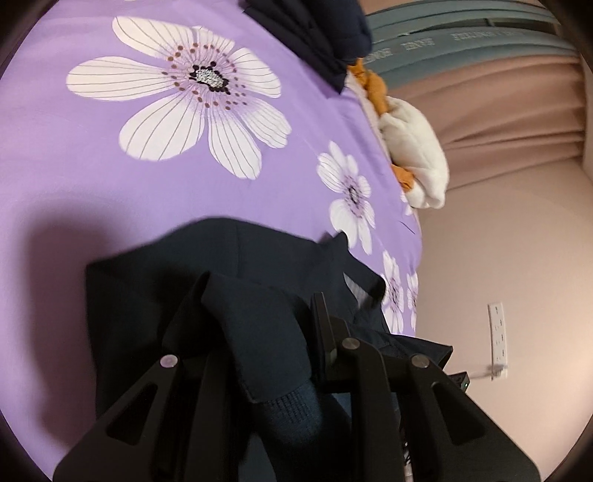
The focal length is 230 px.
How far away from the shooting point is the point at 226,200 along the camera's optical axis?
171 mm

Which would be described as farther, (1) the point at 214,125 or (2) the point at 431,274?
(2) the point at 431,274

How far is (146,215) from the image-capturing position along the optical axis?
0.375 feet

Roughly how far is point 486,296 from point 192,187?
1.359 metres

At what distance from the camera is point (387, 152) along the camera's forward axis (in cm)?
66.9

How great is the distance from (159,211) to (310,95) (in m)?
0.378

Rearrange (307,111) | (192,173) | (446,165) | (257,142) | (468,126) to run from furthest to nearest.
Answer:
(468,126)
(446,165)
(307,111)
(257,142)
(192,173)

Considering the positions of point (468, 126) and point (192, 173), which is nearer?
point (192, 173)

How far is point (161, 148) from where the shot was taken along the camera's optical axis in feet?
0.418

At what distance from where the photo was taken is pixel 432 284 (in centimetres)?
112.8

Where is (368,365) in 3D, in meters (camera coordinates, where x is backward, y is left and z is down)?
(-0.067, -0.025, 0.042)

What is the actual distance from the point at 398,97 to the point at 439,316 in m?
1.218

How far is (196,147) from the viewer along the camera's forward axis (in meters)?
0.154

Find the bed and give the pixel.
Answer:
(93, 178)

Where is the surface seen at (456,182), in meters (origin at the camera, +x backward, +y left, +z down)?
(-1.288, -1.128, -0.425)

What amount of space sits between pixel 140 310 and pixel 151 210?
0.197ft

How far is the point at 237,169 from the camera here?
0.188 meters

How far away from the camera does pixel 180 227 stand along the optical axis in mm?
133
